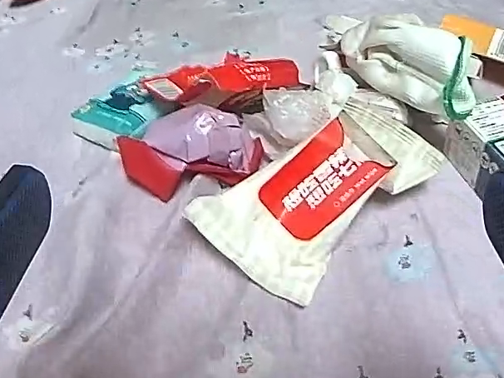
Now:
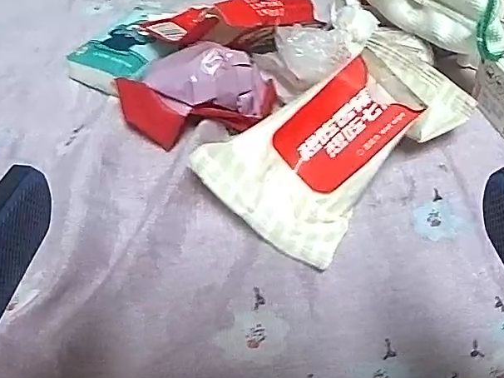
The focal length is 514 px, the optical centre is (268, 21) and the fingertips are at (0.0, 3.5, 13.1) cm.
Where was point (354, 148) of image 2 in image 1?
[332, 200]
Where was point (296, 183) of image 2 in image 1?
[280, 231]
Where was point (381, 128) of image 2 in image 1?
[355, 182]
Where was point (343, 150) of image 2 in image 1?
[322, 202]
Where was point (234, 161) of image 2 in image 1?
[225, 213]
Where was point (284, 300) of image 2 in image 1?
[269, 333]
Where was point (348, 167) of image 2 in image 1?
[326, 217]
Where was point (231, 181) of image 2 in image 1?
[222, 230]
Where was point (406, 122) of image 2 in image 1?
[378, 177]
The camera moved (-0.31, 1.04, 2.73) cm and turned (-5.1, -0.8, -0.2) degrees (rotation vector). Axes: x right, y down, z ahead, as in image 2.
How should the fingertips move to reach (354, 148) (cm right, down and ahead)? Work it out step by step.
In image 1: (332, 200)
Lens distortion: small
Without the rotation = (332, 200) rotated by (5.1, 0.8, 0.2) degrees = (337, 151)
Disparity in x = 337 - 354 = -17 px
Pixels from centre = 337 - 268 = 69 px
Depth = (focal length × move right - pixels from centre × move ahead) / disparity = (514 × (-0.31) - 69 × 2.73) / (-17) = (-159.34 - 188.37) / (-17) = -347.71 / (-17) = 20.5 cm
Right of the camera ≈ 3.5 cm
Down from the camera ≈ 5.2 cm
Offset = (right, down, depth) - fingertips = (3.5, 5.2, 20.5) - (0.0, 3.5, 13.1) = (3.5, 1.7, 7.4) cm
Between the fingers? no
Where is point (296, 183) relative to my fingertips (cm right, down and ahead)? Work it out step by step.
In image 1: (280, 231)
Lens distortion: large, but it has little effect on this depth
Without the rotation = (280, 231) rotated by (5.1, 0.8, 0.2) degrees = (286, 179)
Disparity in x = 286 - 296 = -10 px
Pixels from centre = 286 - 268 = 18 px
Depth = (focal length × move right - pixels from centre × move ahead) / disparity = (514 × (-0.31) - 18 × 2.73) / (-10) = (-159.34 - 49.14) / (-10) = -208.48 / (-10) = 20.8 cm
Right of the camera ≈ 1.2 cm
Down from the camera ≈ 6.8 cm
Offset = (right, down, depth) - fingertips = (1.2, 6.8, 20.8) - (0.0, 3.5, 13.1) = (1.2, 3.3, 7.7) cm
Between the fingers? no
